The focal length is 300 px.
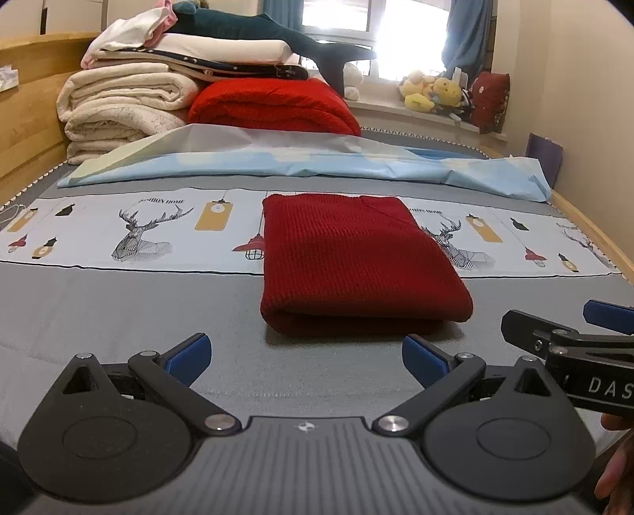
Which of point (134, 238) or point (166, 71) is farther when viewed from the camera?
point (166, 71)

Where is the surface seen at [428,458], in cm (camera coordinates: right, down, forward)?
(2.4, 4.0, 4.7)

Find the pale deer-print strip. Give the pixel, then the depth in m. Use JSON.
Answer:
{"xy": [138, 229], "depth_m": 0.535}

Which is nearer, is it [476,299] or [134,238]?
[476,299]

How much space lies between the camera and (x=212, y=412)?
0.208 feet

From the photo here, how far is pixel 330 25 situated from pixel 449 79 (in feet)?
3.34

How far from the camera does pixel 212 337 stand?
0.35 metres

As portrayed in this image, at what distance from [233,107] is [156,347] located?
79.6 centimetres

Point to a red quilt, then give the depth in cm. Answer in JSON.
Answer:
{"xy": [274, 105], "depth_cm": 84.3}

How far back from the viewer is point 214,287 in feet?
1.38

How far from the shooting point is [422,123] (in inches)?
53.55

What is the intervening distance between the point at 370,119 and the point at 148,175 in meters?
1.10

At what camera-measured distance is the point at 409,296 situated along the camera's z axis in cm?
33.0

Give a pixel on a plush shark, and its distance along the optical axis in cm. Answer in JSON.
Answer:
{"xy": [253, 33], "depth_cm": 86.4}

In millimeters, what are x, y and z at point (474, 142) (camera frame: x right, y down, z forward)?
(951, -706, 1394)

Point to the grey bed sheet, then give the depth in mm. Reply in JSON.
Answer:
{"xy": [118, 309], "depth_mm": 361}

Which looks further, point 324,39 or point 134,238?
point 324,39

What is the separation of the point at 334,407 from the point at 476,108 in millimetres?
1781

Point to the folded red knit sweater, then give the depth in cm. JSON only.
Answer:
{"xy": [356, 261], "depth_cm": 35.6}

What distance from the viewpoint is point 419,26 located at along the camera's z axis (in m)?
1.65

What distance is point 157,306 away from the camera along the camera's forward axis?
377 mm

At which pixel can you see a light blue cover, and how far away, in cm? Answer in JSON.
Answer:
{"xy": [317, 166], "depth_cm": 82.8}

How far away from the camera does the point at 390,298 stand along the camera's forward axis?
1.073 feet
